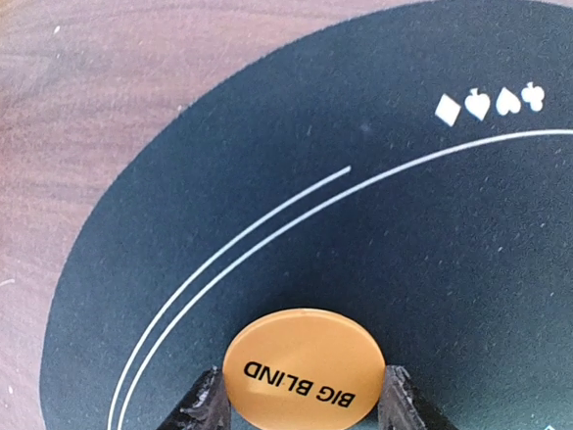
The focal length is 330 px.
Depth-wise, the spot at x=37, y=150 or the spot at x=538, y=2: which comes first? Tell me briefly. The spot at x=538, y=2 is in front.
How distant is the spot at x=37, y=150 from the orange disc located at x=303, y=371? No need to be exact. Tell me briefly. I get 6 inches.
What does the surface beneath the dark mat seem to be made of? It seems to be made of wood.
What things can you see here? poker mat, orange disc, gripper fingers, wooden surface
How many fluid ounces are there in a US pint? 16 fluid ounces
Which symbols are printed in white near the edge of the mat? diamond, spade, heart and club
